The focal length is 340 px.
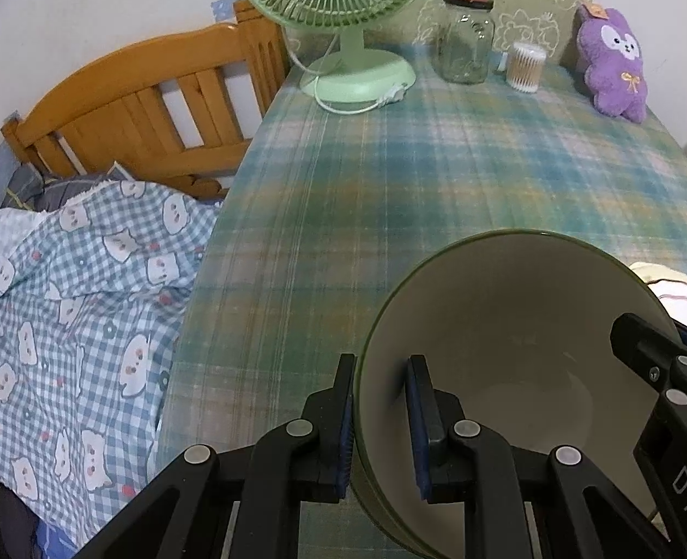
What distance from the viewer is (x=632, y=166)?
1.003ft

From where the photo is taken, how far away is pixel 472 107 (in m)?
0.381

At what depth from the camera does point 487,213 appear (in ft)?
0.930

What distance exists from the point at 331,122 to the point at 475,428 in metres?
0.387

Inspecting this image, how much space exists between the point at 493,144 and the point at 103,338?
2.131 feet

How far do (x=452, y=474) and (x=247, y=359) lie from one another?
0.198 metres

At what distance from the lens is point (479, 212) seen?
0.934 feet

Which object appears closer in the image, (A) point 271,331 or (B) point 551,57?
(A) point 271,331

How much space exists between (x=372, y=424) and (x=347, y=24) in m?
0.393

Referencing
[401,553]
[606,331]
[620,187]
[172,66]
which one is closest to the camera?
[606,331]

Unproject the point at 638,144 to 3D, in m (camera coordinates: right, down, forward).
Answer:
(0.443, -0.210, 0.331)

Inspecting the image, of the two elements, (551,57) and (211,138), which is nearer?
(551,57)

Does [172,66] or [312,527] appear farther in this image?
[172,66]

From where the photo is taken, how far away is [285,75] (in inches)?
20.81

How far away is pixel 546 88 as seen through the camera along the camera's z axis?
16.20 inches

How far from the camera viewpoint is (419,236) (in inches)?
10.91

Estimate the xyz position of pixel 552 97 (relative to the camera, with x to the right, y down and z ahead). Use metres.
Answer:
(0.323, -0.291, 0.397)

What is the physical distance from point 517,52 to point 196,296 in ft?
1.706

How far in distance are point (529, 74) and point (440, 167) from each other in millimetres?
265

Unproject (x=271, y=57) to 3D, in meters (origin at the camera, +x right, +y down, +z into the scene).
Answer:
(-0.139, -0.390, 0.492)

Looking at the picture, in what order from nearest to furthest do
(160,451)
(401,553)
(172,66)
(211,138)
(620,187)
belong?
(401,553)
(160,451)
(620,187)
(172,66)
(211,138)

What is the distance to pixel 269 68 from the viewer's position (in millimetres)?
512

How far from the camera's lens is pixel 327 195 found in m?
0.315
